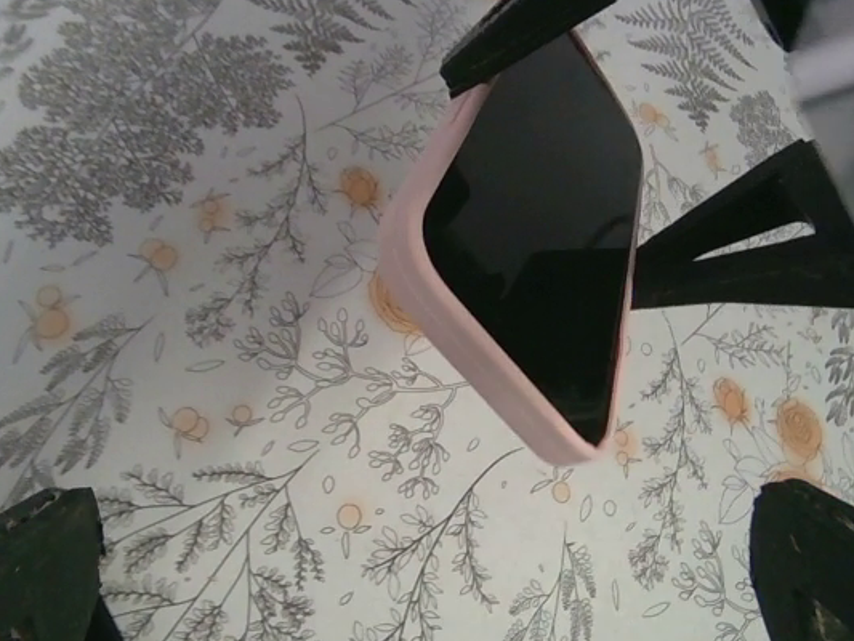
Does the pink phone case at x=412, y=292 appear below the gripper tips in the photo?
no
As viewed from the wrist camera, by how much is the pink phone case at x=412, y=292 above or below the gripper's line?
up: 1.1 centimetres
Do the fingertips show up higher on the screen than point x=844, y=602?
yes
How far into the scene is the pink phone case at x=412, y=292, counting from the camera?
approx. 13.5 centimetres
